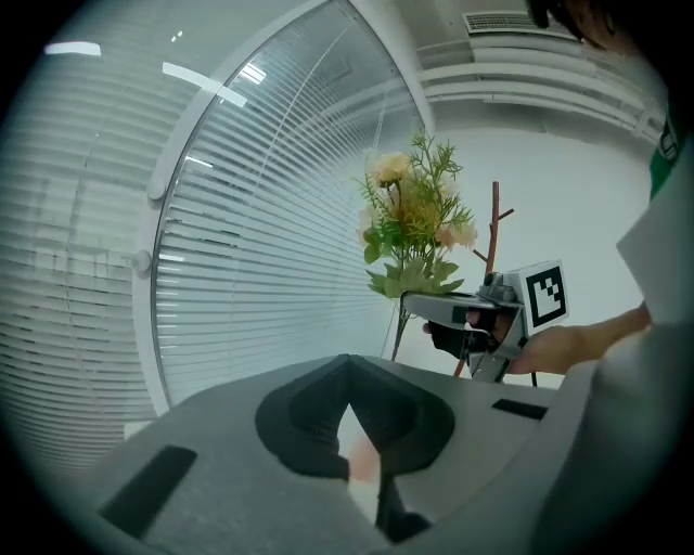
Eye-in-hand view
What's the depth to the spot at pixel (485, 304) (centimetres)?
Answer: It's 14 cm away.
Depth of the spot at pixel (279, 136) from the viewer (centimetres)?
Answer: The spot at pixel (279, 136) sits about 30 cm away.
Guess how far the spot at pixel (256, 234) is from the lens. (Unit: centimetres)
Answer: Roughly 32 cm.
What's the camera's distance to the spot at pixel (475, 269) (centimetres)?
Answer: Approximately 86 cm.
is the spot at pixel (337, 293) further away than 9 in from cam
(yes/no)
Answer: yes
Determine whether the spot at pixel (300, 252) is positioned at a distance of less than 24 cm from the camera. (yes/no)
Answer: no
